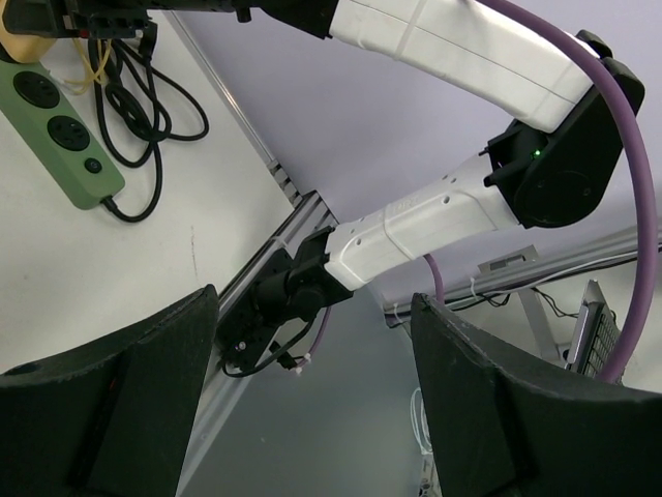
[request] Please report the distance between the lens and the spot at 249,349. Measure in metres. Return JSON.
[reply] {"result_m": 0.496}
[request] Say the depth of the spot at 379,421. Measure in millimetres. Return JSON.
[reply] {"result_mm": 689}
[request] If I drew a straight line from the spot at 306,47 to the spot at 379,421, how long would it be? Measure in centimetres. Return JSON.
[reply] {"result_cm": 63.0}
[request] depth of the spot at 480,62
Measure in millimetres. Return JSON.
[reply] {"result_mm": 274}
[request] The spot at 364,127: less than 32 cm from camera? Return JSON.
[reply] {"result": false}
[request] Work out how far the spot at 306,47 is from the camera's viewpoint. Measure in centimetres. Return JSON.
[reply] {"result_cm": 64.2}
